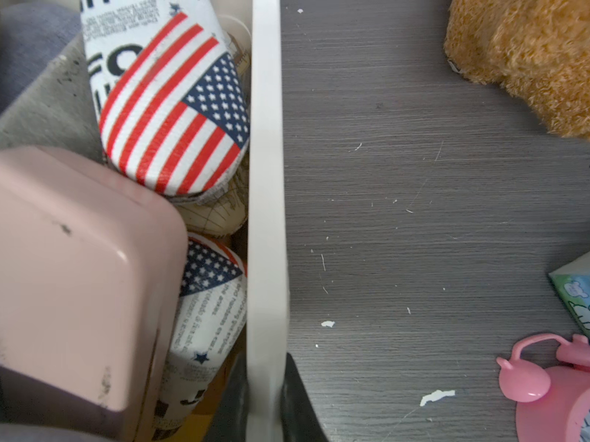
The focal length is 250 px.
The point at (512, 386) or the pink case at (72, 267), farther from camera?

The farther one is the point at (512, 386).

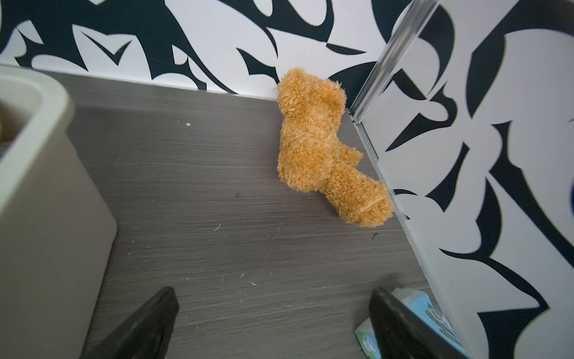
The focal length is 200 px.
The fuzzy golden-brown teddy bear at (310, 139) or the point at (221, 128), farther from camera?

The farther one is the point at (221, 128).

